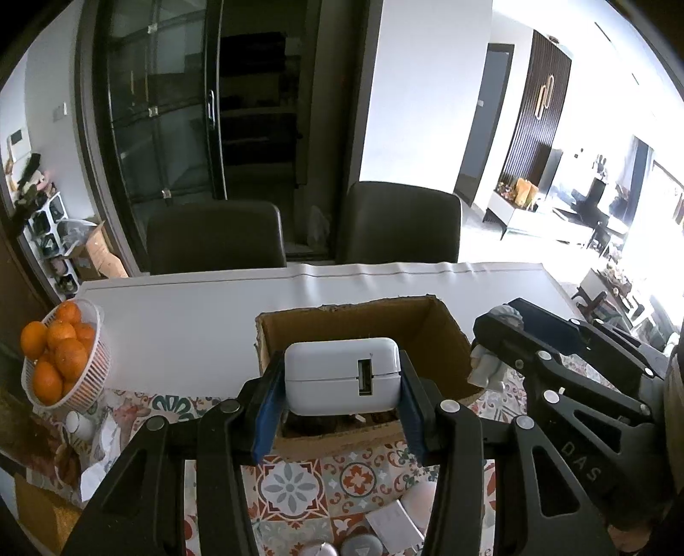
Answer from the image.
Of the table at 180,325 and the open cardboard box at 445,342, the one sitting further away is the table.
Relative to the camera, the spot at pixel 314,458 sits at a depth of 0.304 metres.
The distance from the camera to the spot at pixel 215,280 is 0.530 metres.
The camera's distance to the spot at pixel 250,168 comes out to 2.783 metres.
The distance between the lens and the spot at pixel 343,161 is 1.338 metres.
The table at 180,325 lies at a distance from the open cardboard box at 445,342 of about 0.459 metres.
